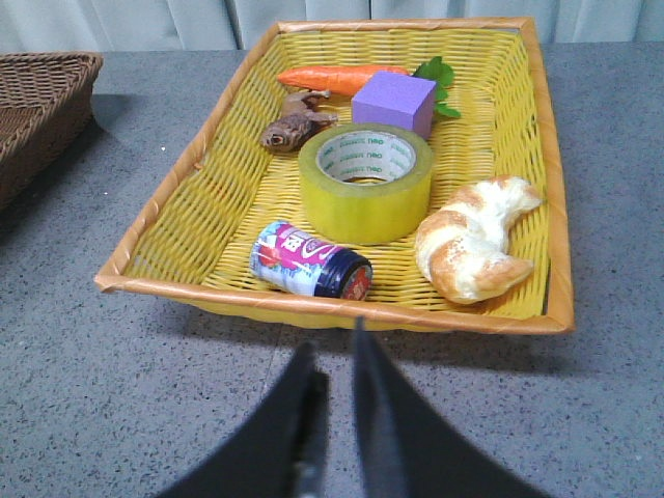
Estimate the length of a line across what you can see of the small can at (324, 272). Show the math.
Physical size ≈ 8.7 cm
Endpoints: (254, 242), (367, 291)
Size in pixels = √((367 - 254)² + (291 - 242)²) = 123 px
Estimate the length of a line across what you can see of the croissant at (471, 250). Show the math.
Physical size ≈ 9.5 cm
Endpoints: (433, 284), (539, 194)
Size in pixels = √((539 - 433)² + (284 - 194)²) = 139 px
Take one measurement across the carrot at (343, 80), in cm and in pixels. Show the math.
Physical size ≈ 3.0 cm
Endpoints: (343, 67), (343, 96)
Size in pixels = 96 - 67 = 29 px
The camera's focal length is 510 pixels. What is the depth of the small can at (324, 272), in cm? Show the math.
Distance from the camera = focal length · physical size / size in pixels = 510 · 8.7 / 123 = 36.1 cm
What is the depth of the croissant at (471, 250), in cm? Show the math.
Distance from the camera = focal length · physical size / size in pixels = 510 · 9.5 / 139 = 34.9 cm
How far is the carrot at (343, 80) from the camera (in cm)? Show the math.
Distance from the camera = focal length · physical size / size in pixels = 510 · 3.0 / 29 = 52.8 cm
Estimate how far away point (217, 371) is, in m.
0.35
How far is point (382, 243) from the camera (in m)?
0.42
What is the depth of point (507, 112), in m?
0.49
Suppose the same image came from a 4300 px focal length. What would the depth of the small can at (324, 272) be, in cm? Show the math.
Distance from the camera = focal length · physical size / size in pixels = 4300 · 8.7 / 123 = 304.1 cm
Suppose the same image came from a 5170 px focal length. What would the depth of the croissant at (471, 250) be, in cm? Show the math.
Distance from the camera = focal length · physical size / size in pixels = 5170 · 9.5 / 139 = 353.3 cm
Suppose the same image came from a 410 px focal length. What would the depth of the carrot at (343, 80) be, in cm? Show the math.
Distance from the camera = focal length · physical size / size in pixels = 410 · 3.0 / 29 = 42.4 cm
